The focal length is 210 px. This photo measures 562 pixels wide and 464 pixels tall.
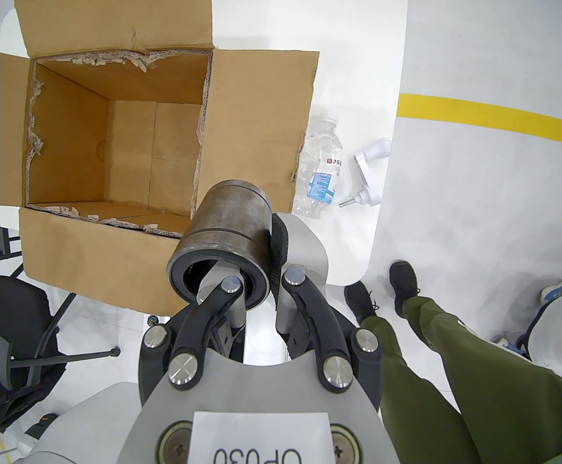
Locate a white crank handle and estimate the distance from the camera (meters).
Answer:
[366,175], 0.352 meters

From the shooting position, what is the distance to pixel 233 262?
3.90 inches

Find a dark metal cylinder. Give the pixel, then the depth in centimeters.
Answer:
[228,219], 10.8 centimeters

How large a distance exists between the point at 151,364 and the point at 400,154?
1122 millimetres

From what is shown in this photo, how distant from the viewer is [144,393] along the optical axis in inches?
2.35

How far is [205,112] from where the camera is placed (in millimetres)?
249

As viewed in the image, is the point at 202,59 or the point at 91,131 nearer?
the point at 202,59

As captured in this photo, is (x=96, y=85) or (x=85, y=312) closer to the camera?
(x=96, y=85)

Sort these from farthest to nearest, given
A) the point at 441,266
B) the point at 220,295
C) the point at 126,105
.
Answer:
the point at 441,266, the point at 126,105, the point at 220,295

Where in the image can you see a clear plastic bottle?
(322,169)

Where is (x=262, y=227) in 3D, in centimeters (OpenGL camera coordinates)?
(-0.5, -0.1, -11.8)

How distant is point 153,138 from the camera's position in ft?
1.38

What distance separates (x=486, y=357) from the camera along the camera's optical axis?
0.42m

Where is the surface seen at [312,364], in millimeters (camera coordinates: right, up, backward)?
(12, -41, -62)

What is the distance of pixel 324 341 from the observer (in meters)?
0.07

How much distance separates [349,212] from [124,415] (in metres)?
0.55

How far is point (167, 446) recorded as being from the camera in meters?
0.04

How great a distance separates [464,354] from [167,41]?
2.760ft

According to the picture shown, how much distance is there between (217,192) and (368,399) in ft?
0.38

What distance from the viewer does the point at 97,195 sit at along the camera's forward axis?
43.7cm
